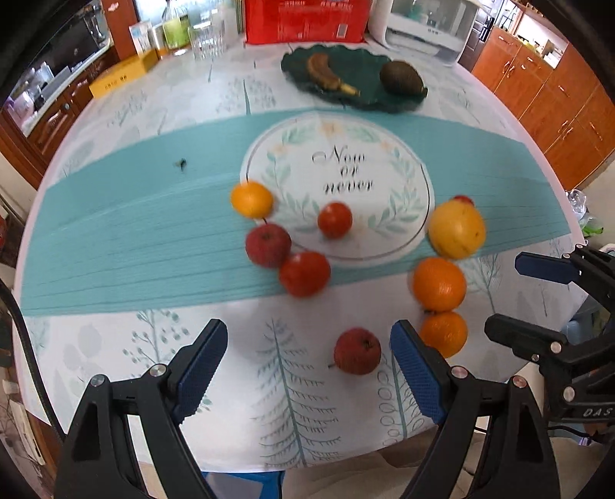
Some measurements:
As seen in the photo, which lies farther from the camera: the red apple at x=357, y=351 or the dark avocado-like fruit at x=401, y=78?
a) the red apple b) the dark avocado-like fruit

b

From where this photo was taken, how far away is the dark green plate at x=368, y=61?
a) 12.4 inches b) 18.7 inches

a

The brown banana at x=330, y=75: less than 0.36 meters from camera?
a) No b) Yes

b

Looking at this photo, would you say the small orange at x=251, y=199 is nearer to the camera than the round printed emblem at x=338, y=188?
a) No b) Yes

b

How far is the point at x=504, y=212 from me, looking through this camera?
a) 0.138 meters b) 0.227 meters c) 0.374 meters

b

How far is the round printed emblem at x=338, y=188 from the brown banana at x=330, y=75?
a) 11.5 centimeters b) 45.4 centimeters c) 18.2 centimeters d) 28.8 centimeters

c

